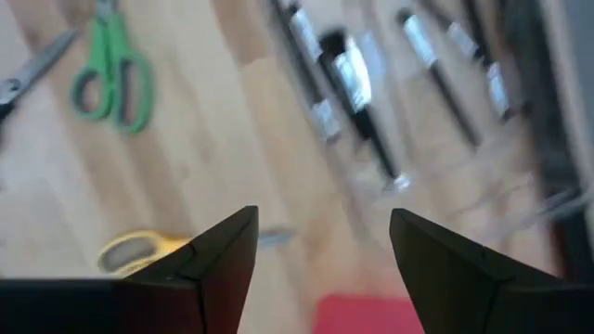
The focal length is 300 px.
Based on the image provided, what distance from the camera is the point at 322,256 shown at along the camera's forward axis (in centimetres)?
29.3

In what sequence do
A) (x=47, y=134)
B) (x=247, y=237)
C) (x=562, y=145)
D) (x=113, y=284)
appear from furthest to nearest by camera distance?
(x=47, y=134) > (x=562, y=145) > (x=247, y=237) > (x=113, y=284)

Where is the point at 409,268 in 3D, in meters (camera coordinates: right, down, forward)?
(0.034, 0.030, 0.090)

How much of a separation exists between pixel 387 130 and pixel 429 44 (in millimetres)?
81

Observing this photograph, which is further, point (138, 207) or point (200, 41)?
point (138, 207)

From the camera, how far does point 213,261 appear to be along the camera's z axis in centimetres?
6.7

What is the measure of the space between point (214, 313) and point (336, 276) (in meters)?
0.25

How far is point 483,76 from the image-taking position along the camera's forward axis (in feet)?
0.85

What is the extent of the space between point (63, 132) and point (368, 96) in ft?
0.97

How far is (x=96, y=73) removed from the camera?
0.28 meters

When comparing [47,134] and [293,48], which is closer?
[293,48]

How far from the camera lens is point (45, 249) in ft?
1.03

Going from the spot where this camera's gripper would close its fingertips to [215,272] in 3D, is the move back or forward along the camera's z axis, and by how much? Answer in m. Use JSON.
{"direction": "back", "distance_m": 0.043}

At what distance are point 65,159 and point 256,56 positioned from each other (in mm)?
216

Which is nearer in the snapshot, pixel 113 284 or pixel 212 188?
pixel 113 284

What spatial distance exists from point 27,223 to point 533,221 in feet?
1.63

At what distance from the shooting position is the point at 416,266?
86mm

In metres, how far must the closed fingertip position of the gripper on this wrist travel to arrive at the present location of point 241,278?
0.04

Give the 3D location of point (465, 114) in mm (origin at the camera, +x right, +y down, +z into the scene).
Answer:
(148, -48, 264)

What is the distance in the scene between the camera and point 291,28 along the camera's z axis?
26.3 cm

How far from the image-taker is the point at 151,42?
0.27 m

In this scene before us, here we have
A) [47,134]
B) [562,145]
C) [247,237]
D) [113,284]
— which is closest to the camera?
[113,284]

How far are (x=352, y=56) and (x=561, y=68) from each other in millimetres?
171

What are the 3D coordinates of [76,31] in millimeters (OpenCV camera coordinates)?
(-205, -128, 277)

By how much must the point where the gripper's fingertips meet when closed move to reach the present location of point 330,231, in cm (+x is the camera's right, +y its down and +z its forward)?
(2.2, 4.1, 18.0)

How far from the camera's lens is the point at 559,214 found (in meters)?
0.27

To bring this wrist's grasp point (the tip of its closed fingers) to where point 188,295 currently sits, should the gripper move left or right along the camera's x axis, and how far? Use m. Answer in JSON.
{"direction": "left", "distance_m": 0.030}
